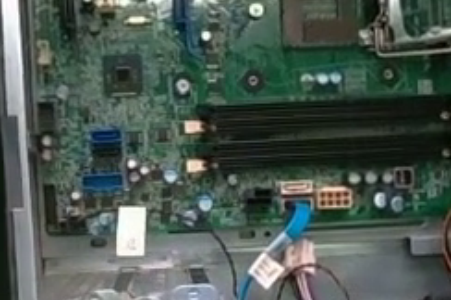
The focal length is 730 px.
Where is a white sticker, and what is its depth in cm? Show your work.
Pixel: (134, 215)
Edges: (132, 206), (132, 256)
Apparent size = 256 - 206 = 50 px
Physical size ≈ 2.4 cm
Depth = focal length * physical size / apparent size = 730 * 2.4 / 50 = 35.0 cm
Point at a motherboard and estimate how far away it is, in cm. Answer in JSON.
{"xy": [237, 67], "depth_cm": 40.2}
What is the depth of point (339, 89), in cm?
40.4
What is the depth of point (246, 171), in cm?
40.2
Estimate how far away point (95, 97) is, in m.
0.401
